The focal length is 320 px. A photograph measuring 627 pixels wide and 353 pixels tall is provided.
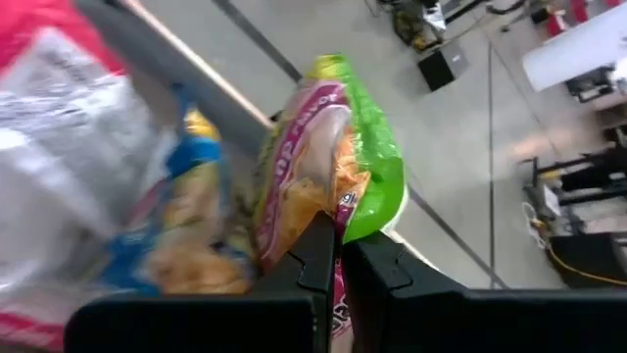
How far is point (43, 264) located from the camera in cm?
11.9

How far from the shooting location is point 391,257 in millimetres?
74

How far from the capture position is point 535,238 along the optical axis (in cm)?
281.9

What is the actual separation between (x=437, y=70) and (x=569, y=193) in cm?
213.7

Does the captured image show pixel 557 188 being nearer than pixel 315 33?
No

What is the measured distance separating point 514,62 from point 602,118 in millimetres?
1132

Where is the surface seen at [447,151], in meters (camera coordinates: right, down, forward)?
(0.948, -0.163, 2.236)

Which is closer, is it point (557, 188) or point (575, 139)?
point (557, 188)

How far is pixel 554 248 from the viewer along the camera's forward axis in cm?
290.2

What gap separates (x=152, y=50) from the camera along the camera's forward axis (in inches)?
8.98

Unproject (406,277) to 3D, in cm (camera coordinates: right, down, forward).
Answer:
(1.9, 2.1, 6.5)

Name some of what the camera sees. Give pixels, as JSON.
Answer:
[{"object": "snack packet", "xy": [328, 147]}]

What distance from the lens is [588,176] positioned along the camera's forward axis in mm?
3062

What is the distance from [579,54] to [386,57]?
154.1 cm

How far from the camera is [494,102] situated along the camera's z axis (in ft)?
10.087

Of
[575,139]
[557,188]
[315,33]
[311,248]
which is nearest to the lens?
[311,248]

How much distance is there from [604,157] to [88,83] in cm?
398.0

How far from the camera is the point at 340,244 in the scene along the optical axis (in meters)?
0.088
